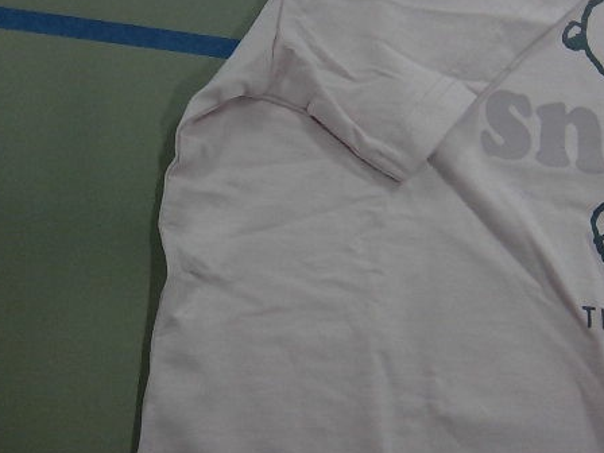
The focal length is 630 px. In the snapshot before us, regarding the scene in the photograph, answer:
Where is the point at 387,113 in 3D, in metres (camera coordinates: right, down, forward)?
(0.041, -0.054, 0.302)

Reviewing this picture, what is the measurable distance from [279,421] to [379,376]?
4.9 cm

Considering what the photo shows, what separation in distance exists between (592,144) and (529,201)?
0.048m

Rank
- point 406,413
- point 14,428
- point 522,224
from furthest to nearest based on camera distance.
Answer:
point 522,224, point 406,413, point 14,428

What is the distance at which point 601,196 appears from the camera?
1.071ft

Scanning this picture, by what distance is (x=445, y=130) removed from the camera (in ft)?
1.017

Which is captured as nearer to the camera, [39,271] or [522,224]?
[39,271]

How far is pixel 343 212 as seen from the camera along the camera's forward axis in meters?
0.293

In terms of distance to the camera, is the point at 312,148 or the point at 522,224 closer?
the point at 312,148

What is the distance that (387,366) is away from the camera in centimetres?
28.9

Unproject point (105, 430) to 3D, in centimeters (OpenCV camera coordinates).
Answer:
(-8.2, 8.5, 26.2)

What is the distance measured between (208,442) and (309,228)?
0.336 feet

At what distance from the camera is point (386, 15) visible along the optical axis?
0.306 metres

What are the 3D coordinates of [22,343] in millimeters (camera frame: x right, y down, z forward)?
(-117, 49, 258)

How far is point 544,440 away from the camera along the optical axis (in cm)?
30.0

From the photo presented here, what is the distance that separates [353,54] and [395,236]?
0.089 m

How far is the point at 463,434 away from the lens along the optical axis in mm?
291

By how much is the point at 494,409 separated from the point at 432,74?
0.525ft

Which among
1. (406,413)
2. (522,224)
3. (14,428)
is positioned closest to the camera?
(14,428)

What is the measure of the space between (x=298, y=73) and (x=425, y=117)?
0.067 m

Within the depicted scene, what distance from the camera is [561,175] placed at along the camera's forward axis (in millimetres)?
322

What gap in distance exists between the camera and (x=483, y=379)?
29.7cm

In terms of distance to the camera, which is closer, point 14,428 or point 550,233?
point 14,428
